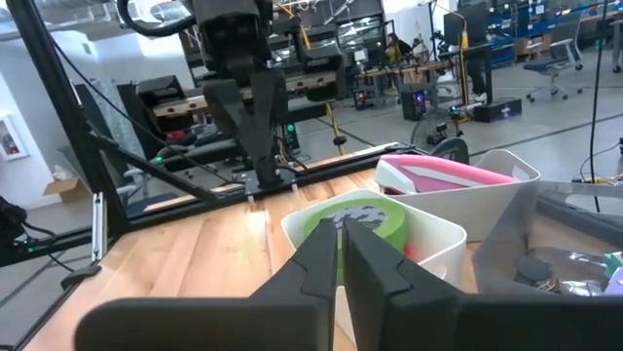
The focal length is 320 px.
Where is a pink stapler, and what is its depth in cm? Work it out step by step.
Pixel: (410, 174)
Endpoints: (375, 175), (503, 175)
Span in the image = 503 − 375 = 128 px
Real span ≈ 16.2 cm
Distance from the camera = focal length × real span / span in the image = 320 × 16.2 / 128 = 40.5 cm
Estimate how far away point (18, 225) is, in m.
0.716
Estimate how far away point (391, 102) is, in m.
5.286
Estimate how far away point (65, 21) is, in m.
3.709
